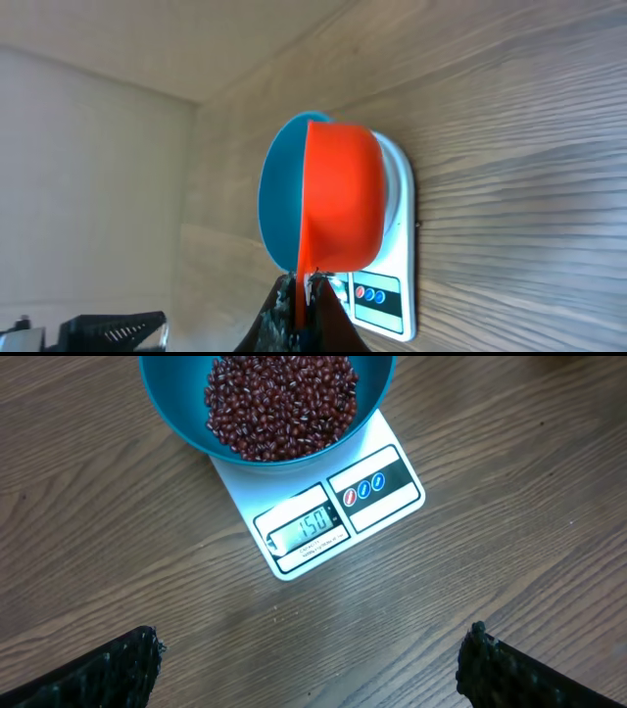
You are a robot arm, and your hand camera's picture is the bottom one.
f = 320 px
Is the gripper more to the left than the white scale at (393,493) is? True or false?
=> true
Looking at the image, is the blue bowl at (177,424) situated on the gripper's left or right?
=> I'd say left.
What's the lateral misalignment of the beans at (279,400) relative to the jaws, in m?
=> Roughly 0.027 m left for the beans at (279,400).
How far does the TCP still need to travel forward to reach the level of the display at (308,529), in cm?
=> Approx. 17.9 cm.
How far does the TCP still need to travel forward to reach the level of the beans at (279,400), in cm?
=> Around 20.0 cm forward.
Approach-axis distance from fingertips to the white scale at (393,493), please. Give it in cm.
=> I'd say 19.7 cm.
